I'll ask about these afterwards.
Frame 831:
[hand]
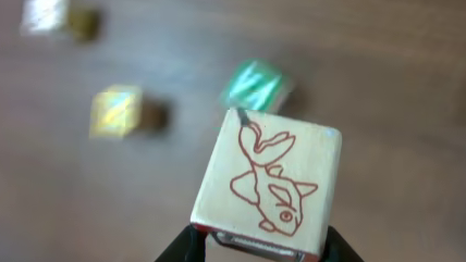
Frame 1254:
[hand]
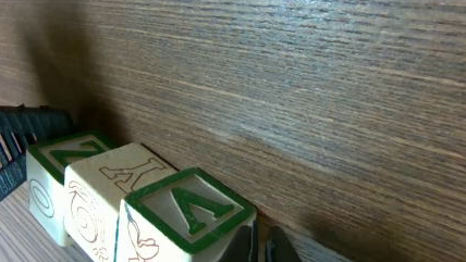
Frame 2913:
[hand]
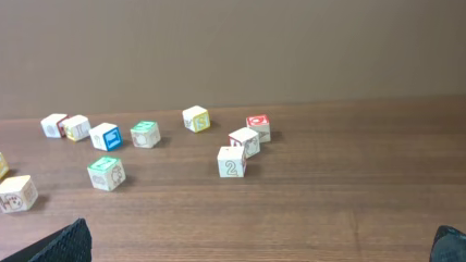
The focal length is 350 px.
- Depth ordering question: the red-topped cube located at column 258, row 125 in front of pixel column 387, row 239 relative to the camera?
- No
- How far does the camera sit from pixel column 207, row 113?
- 57 cm
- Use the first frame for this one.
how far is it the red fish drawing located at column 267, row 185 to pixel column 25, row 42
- 33 cm
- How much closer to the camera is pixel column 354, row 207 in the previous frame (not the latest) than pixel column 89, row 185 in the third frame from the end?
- 21 cm
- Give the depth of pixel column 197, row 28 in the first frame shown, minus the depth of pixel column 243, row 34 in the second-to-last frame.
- 17 cm
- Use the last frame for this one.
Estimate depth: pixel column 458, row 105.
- 54 cm
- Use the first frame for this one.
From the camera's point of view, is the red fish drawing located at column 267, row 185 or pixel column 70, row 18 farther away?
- Pixel column 70, row 18
